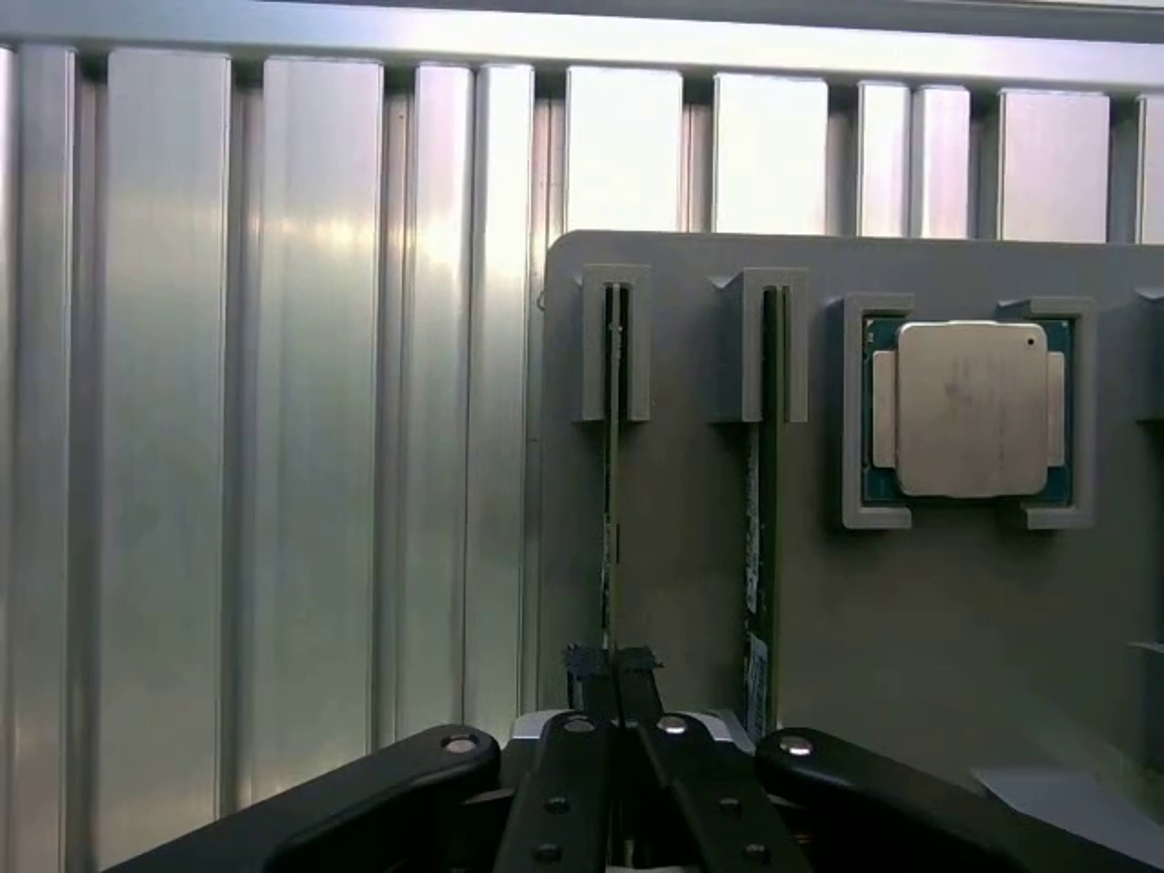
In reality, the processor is 52 millimeters wide.
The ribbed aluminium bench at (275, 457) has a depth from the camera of 188 millimeters.
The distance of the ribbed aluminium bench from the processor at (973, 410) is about 177 millimeters.
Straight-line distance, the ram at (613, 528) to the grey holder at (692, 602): 35 millimeters.
